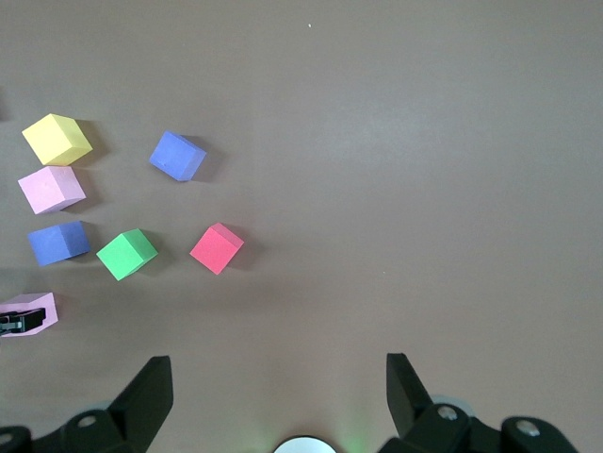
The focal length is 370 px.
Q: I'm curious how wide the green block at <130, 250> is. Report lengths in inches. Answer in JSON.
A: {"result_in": 3.1}
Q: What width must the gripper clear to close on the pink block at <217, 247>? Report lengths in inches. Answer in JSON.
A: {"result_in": 2.4}
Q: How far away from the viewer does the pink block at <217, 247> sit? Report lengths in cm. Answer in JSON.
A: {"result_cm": 61.4}
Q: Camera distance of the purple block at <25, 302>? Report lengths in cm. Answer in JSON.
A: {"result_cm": 65.0}
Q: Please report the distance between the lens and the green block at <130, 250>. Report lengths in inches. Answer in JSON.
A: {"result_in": 24.4}
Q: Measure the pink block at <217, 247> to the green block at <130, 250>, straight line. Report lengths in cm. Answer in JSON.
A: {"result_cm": 15.0}
